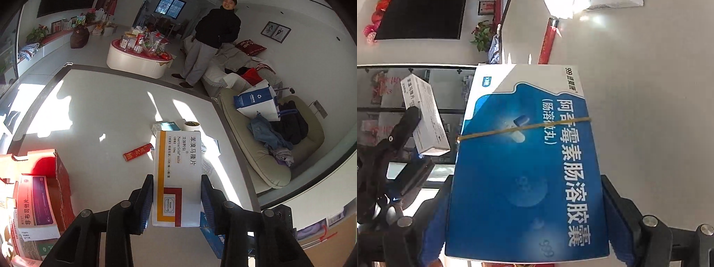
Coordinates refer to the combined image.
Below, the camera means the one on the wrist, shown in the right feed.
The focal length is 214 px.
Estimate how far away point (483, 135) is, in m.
0.12
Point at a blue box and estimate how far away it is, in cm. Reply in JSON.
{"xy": [528, 172], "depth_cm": 10.6}
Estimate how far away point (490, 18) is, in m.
2.48
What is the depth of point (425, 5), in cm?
217.0
